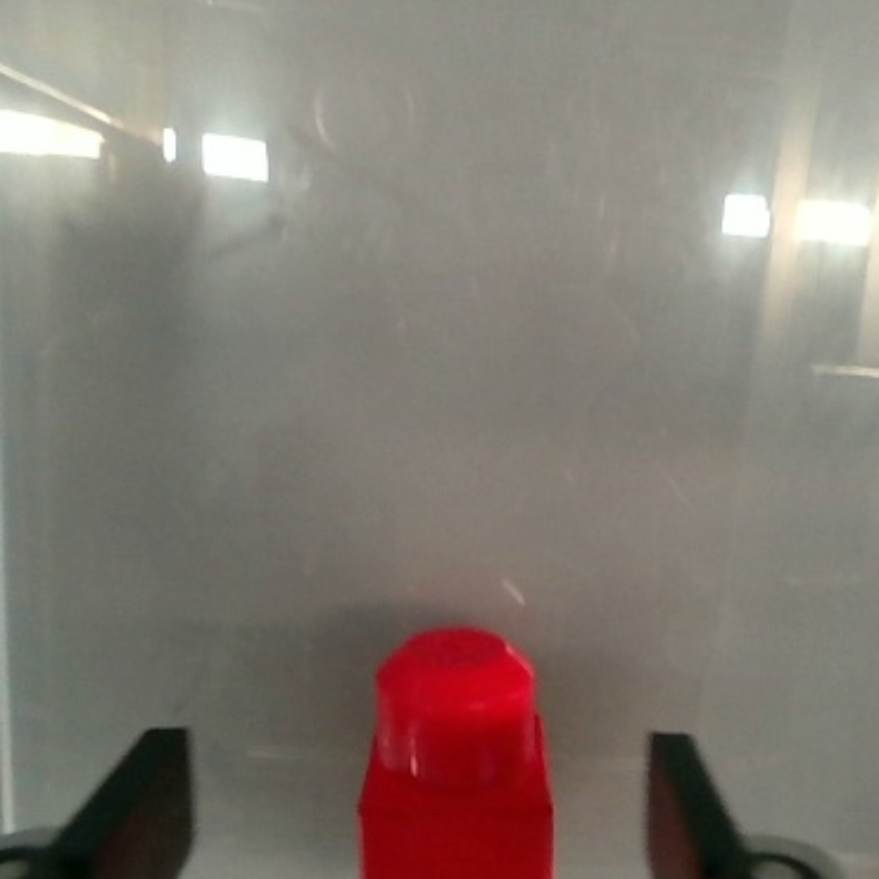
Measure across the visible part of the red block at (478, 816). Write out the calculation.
Physical size ≈ 3.0 cm
Opposite edges: (359, 816), (552, 816)
Size in pixels = 552 - 359 = 193 px
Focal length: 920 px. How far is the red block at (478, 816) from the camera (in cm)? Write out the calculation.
Depth = focal length · physical size / size in pixels = 920 · 3.0 / 193 = 14.3 cm
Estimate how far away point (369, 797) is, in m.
0.146
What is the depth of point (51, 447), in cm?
16.8
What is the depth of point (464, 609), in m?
0.173
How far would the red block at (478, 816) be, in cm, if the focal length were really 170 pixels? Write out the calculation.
Depth = focal length · physical size / size in pixels = 170 · 3.0 / 193 = 2.6 cm
